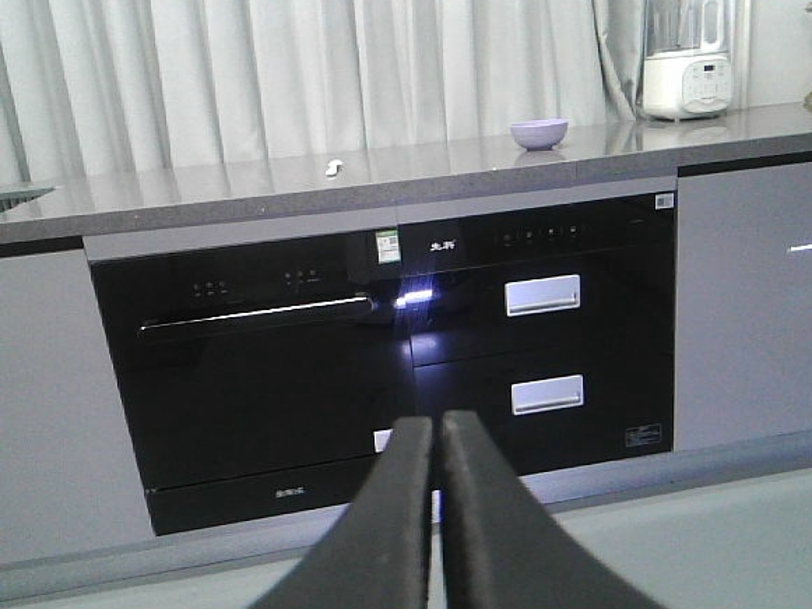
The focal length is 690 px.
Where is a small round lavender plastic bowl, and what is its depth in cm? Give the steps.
Pixel: (535, 134)
Opposite edges: (512, 134), (563, 134)
Size in the image = 563 - 512 = 51 px
Actual size ≈ 11.3 cm
Depth = focal length * actual size / size in the image = 690 * 11.3 / 51 = 152.9 cm
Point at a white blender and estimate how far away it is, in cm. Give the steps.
Pixel: (688, 70)
Opposite edges: (646, 50), (730, 50)
Size in the image = 730 - 646 = 84 px
Actual size ≈ 22.9 cm
Depth = focal length * actual size / size in the image = 690 * 22.9 / 84 = 188.1 cm
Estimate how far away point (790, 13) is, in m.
1.989
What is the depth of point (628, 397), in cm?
157.2
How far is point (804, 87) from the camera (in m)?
2.065
